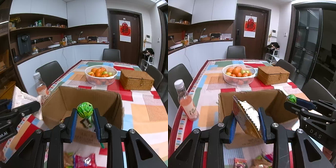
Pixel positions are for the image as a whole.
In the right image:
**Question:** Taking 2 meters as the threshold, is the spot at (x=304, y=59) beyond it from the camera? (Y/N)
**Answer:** N

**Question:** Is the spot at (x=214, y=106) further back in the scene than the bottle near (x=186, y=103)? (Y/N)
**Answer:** Y

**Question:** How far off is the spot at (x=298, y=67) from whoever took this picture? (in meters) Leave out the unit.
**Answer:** 1.654

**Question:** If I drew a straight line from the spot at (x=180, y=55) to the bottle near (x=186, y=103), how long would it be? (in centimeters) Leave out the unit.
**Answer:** 121.3

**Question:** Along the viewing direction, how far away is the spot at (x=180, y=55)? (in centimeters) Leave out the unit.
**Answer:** 90.7

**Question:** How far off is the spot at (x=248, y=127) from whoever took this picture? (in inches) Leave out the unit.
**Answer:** 3.2

